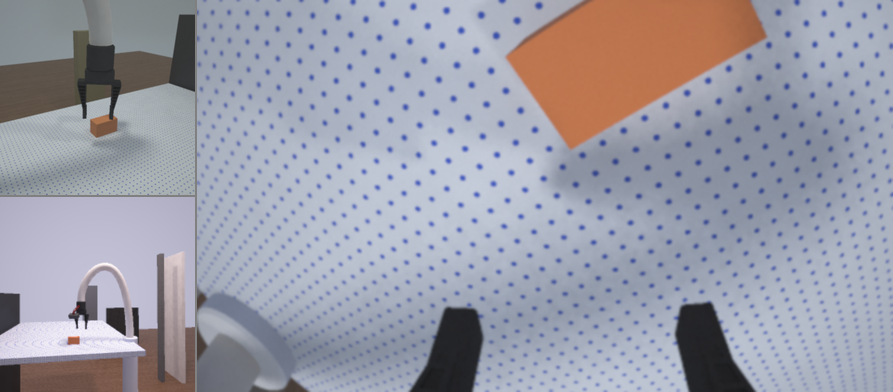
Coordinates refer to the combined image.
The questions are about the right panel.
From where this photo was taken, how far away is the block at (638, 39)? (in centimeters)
~10.0 cm
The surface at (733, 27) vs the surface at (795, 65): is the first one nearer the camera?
Yep
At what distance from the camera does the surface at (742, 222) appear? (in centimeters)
~16.9 cm
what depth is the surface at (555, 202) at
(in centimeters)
~17.1 cm
